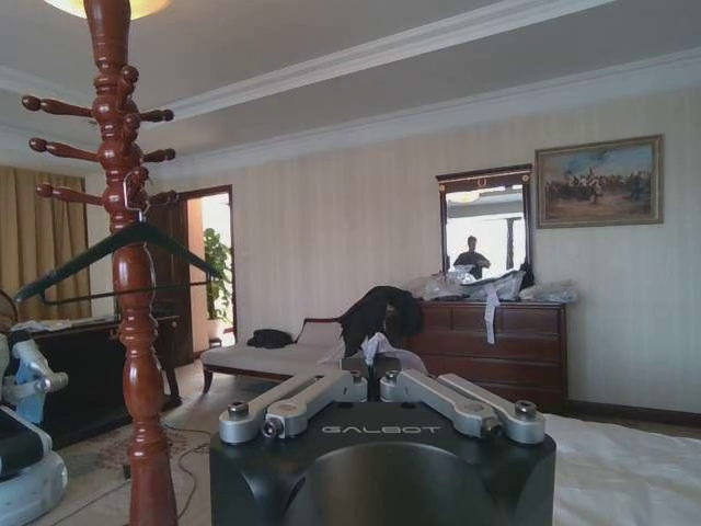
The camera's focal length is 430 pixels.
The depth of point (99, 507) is 2.16 meters.
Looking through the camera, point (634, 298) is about 3.05 meters away.
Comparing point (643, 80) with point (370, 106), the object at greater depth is point (370, 106).
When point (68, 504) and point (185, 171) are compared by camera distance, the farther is point (185, 171).
